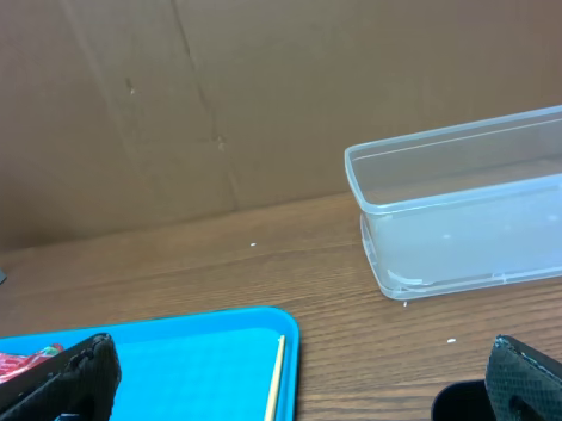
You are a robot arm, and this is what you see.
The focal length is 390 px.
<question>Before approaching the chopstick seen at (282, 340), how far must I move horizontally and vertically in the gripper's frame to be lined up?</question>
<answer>Move the gripper 1.8 cm left and 17.6 cm down.</answer>
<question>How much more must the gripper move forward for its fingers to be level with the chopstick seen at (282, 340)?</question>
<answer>Looks like 19.6 cm.</answer>
